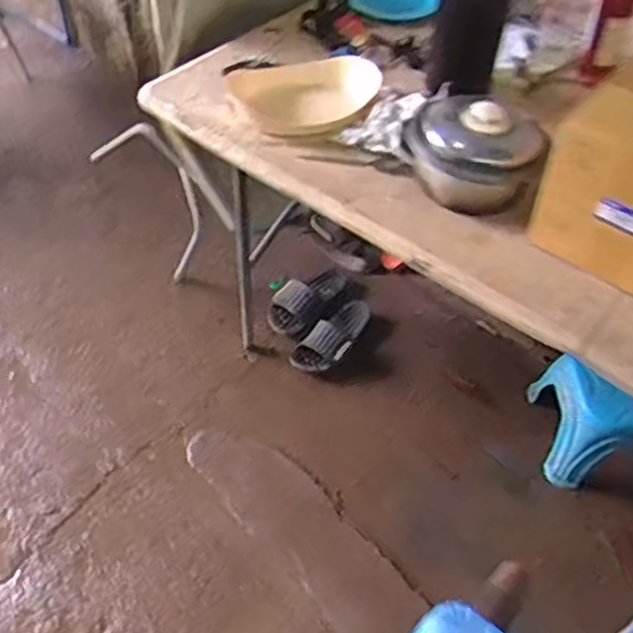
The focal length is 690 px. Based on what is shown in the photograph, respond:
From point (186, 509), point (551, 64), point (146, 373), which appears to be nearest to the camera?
point (551, 64)

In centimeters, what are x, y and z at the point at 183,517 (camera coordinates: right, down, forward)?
(-28.4, 42.8, 146.8)

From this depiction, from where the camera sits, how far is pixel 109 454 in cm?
155.0

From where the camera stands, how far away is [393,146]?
109.3 centimetres

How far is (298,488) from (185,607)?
0.33 meters

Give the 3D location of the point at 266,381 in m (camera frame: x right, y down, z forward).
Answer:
(-0.126, 0.163, 1.722)

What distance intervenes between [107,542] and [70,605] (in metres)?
0.14

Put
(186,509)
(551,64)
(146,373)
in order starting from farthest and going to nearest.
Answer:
(146,373) → (186,509) → (551,64)

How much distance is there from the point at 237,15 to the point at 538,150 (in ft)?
2.29

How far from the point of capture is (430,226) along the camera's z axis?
1064mm

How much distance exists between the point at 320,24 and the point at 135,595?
121.1 centimetres

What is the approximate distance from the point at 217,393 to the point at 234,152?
2.423 ft

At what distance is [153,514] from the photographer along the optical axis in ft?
4.85

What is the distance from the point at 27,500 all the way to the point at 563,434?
1200 millimetres

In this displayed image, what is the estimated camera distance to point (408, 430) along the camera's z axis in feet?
5.34

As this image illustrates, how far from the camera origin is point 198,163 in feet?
5.06

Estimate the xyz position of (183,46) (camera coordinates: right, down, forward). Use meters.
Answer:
(-0.265, -0.535, 1.352)

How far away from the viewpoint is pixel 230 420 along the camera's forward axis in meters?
1.68

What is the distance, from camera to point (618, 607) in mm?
1432

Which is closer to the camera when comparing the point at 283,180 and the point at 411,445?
the point at 283,180

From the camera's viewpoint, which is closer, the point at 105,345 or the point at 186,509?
the point at 186,509

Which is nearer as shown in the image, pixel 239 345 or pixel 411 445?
pixel 411 445

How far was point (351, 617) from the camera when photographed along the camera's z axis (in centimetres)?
136.1
